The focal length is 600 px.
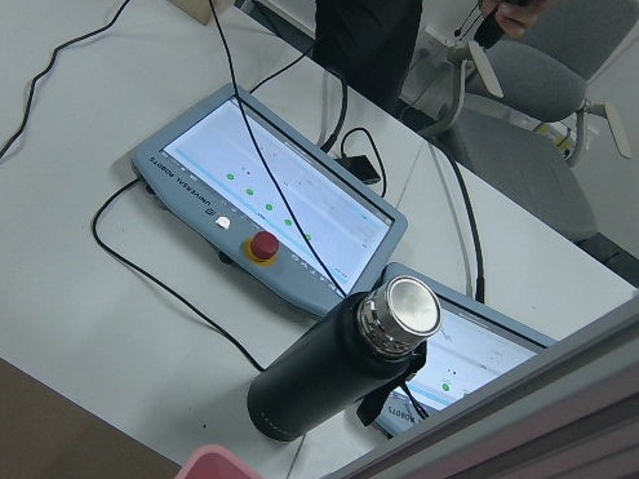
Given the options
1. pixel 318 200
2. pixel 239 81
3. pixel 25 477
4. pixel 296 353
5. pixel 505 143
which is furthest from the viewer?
pixel 505 143

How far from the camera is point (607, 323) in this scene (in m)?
0.198

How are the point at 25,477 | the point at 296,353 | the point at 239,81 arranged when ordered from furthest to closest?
the point at 239,81 → the point at 296,353 → the point at 25,477

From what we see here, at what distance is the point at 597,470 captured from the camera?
21.2cm

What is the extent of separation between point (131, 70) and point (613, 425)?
0.711 metres

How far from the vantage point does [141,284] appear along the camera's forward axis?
59.3 centimetres

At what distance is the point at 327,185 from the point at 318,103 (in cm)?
20.9

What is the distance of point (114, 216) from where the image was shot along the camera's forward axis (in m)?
0.623

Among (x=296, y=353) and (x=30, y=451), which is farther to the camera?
(x=296, y=353)

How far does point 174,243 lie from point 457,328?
1.145 ft

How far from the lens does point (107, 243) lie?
601 mm

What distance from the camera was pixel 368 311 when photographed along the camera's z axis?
43.1 centimetres

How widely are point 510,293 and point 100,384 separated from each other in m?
0.584

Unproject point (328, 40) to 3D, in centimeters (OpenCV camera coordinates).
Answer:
(1.6, -35.7, 109.1)

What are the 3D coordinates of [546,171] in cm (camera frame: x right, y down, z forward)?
(72.2, -21.7, 192.7)

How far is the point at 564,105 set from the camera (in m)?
1.919

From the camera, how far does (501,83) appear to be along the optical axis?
1.816 meters

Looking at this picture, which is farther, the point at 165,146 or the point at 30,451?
the point at 165,146

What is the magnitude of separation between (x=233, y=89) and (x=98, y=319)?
0.367 m

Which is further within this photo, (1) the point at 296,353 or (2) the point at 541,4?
(2) the point at 541,4

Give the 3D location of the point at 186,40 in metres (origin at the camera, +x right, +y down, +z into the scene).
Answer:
(-0.186, -0.278, 0.846)

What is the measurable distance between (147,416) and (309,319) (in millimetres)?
212

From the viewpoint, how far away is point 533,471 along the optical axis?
0.734 ft
